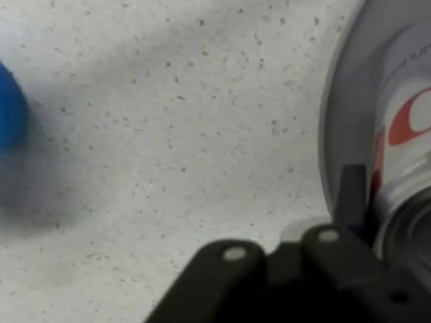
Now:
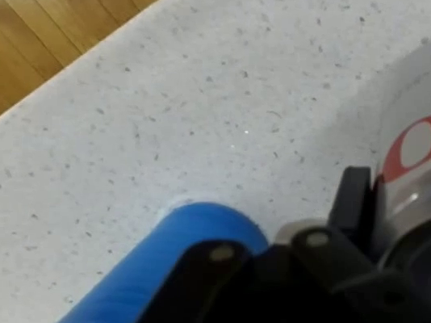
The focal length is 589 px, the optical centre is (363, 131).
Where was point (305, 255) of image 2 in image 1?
on the gripper
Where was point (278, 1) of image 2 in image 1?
out of view
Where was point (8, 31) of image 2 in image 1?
out of view
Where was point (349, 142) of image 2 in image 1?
out of view
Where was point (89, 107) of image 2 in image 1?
out of view
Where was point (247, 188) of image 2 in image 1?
out of view
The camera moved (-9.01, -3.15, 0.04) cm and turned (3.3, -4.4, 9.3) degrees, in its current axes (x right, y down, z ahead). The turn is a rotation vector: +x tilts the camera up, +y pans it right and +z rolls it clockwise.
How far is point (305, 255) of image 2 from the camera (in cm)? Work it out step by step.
In image 1: it moves with the camera, so can't triangulate
Estimated depth ≈ 11.7 cm
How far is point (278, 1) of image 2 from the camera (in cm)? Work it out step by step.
In image 1: out of view, so can't triangulate
Estimated depth ≈ 22.7 cm
